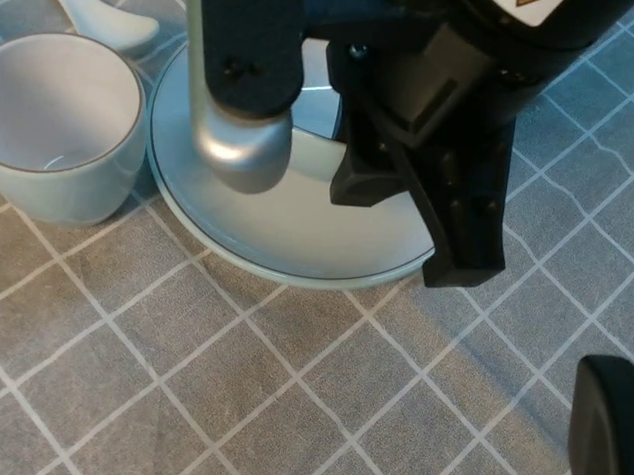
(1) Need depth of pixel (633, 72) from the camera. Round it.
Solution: Roughly 0.45 m from the viewpoint.
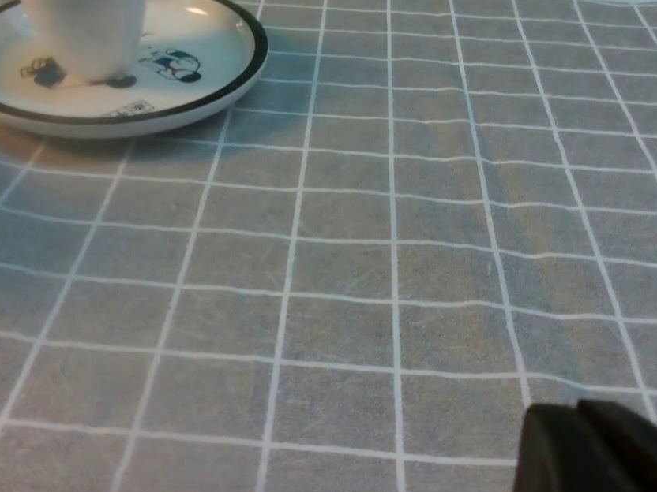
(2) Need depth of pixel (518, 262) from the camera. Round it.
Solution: Roughly 0.32 m from the viewpoint.
